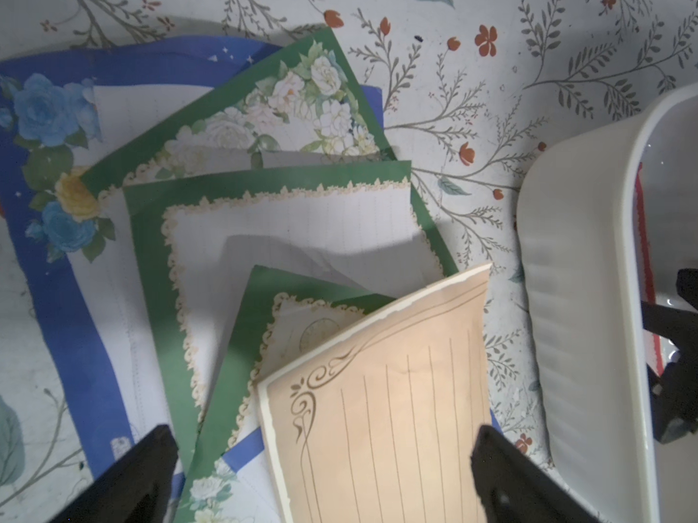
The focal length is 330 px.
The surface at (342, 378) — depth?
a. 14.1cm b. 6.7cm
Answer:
a
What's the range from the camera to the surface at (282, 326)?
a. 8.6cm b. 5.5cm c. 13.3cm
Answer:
c
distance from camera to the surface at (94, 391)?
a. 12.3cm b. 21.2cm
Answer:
a
